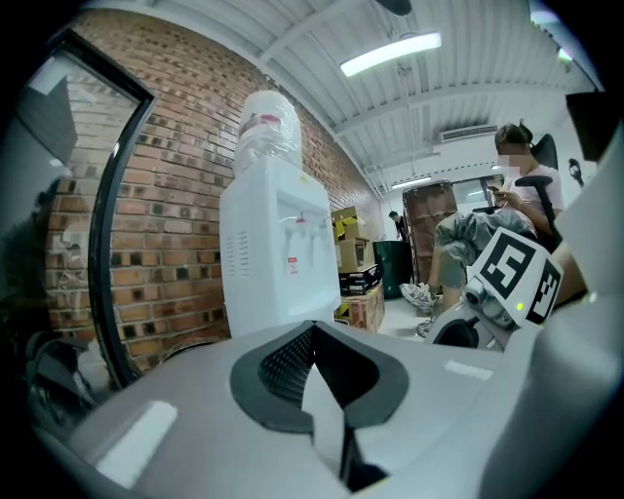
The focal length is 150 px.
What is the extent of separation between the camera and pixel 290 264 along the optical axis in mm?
369

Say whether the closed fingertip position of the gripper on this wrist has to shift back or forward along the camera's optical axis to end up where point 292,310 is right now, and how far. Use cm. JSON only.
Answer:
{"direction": "forward", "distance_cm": 21.9}

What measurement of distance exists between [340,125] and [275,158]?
9.705ft

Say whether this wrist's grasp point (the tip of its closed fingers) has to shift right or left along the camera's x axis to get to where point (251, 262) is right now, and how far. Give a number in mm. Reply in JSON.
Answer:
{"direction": "left", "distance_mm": 154}

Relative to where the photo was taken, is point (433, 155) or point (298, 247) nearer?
point (298, 247)

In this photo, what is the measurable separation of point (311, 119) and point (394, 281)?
2338 millimetres

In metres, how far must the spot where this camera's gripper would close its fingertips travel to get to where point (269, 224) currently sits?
0.243

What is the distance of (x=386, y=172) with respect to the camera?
3.834 meters

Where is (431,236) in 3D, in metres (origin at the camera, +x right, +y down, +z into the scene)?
(0.941, -0.097, 0.969)

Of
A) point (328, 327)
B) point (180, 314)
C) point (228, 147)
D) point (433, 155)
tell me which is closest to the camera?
point (328, 327)

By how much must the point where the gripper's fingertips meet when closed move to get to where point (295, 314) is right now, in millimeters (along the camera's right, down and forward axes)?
(-44, 94, 202)

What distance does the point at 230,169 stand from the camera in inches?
25.45

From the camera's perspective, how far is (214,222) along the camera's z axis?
56.8cm

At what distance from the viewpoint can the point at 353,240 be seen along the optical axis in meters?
0.982

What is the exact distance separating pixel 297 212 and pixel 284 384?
13.52 inches

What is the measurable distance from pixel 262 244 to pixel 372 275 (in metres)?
1.007

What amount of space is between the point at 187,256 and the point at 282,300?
0.450 m

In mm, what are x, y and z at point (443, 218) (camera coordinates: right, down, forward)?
(1022, -233, 909)

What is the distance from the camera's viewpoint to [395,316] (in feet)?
3.660

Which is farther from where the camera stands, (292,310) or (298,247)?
(298,247)

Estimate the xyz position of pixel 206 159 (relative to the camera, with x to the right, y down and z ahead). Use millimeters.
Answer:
(-497, -422, 542)

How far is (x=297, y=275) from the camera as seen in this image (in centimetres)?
38.8

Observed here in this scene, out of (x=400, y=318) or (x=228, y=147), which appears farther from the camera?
(x=400, y=318)

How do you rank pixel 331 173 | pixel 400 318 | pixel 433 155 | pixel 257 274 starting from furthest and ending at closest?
pixel 433 155
pixel 331 173
pixel 400 318
pixel 257 274

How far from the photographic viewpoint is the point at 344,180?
2.151m

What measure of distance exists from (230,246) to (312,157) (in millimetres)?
1427

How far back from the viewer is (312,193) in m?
0.446
